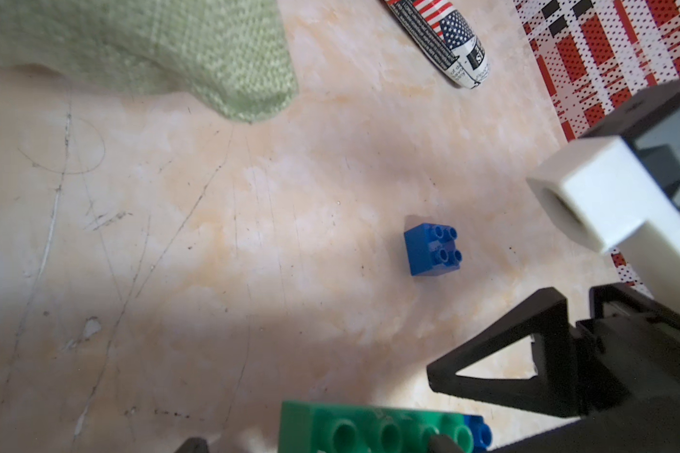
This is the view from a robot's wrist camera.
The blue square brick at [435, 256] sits 21.9 cm from the camera.
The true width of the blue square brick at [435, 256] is 3.5 cm.
